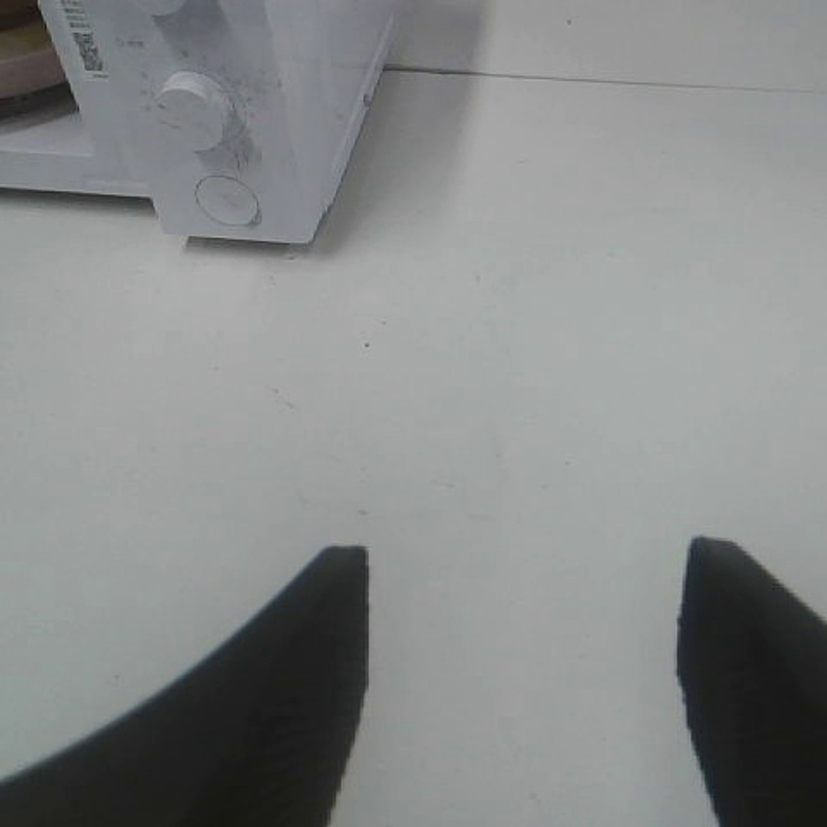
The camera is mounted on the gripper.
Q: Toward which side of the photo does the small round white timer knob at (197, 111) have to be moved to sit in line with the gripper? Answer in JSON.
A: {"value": "right"}
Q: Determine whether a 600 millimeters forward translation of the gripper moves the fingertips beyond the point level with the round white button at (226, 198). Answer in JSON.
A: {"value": true}
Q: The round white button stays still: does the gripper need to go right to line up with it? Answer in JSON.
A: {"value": false}
